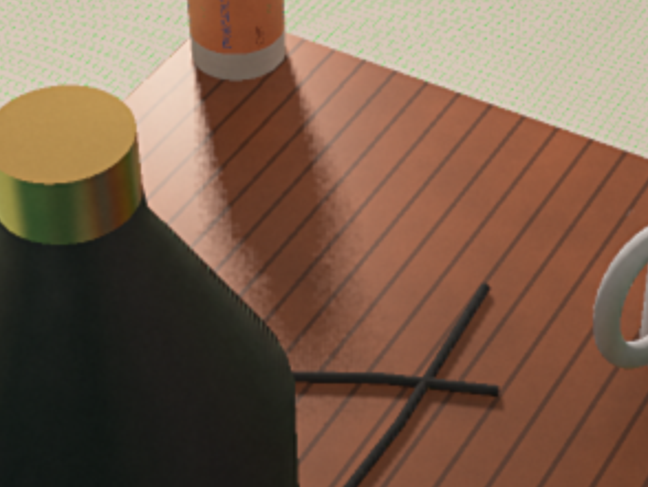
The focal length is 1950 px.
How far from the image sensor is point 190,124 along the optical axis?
0.867 metres

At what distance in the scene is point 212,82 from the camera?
888 millimetres

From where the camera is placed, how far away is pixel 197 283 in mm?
409

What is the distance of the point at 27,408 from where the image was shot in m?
0.395

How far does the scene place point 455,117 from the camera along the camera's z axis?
0.866 m

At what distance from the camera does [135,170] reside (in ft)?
1.255

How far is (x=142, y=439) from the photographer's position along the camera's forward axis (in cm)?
39.8

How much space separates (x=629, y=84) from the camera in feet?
6.669

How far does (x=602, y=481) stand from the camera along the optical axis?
714mm
